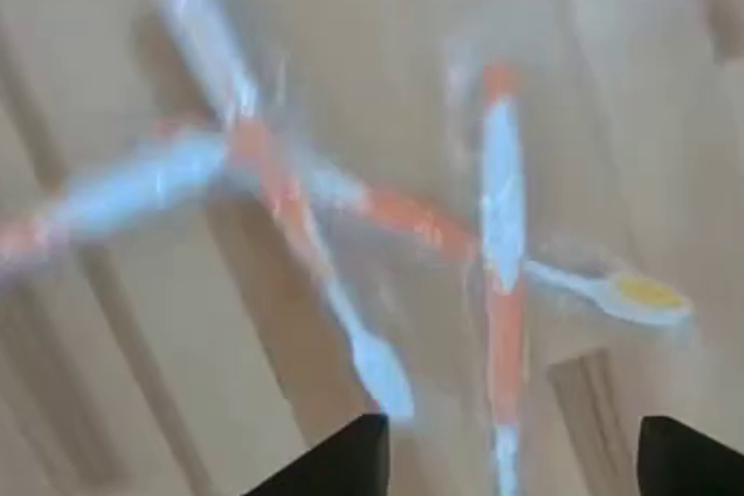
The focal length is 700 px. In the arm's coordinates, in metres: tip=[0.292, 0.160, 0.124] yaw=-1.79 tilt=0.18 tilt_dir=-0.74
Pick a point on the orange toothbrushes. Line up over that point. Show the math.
Orange toothbrushes: at (497, 333)
Where the gripper would land: (447, 297)
Gap right in the picture ≈ 0.017 m
Gap up in the picture ≈ -0.013 m
Picture right, in the arm's axes = (cos(yaw), sin(yaw)) = (cos(-1.79), sin(-1.79)) = (-0.217, -0.976)
Picture up, in the arm's axes = (-sin(yaw), cos(yaw)) = (0.976, -0.217)
Move = gap right · picture right + gap up · picture up = 0.017 · (-0.217, -0.976) + (-0.013) · (0.976, -0.217) = (-0.016, -0.014) m
Goal = tip + move = (0.292, 0.160) + (-0.016, -0.014) = (0.276, 0.146) m
Distance to move = √((-0.016)² + (-0.014)²) = 0.021 m
Lined up to begin with (within 0.02 m)? 0.021 ≥ 0.02, so no
